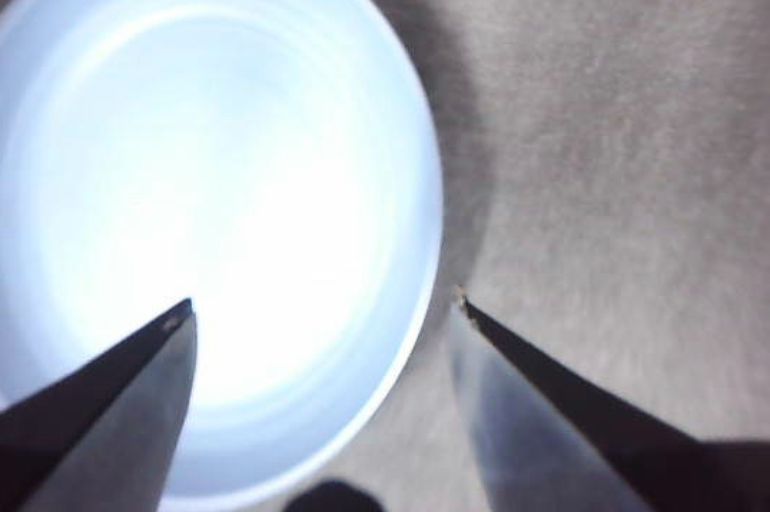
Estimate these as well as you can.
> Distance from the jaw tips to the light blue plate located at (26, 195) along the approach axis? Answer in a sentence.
To be level with the light blue plate located at (26, 195), the gripper must still advance 0.148 metres.
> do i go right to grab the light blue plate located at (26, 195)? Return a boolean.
False
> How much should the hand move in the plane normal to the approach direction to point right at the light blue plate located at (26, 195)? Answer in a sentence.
To center the light blue plate located at (26, 195) on the tool axis, the gripper moves 0.125 metres left and 0.028 metres down.
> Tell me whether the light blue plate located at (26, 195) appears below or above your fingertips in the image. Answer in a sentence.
In the image, the light blue plate located at (26, 195) is above the fingertips.
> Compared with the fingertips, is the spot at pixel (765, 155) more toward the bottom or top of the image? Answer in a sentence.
The spot at pixel (765, 155) is nearer the top of the image than the fingertips.
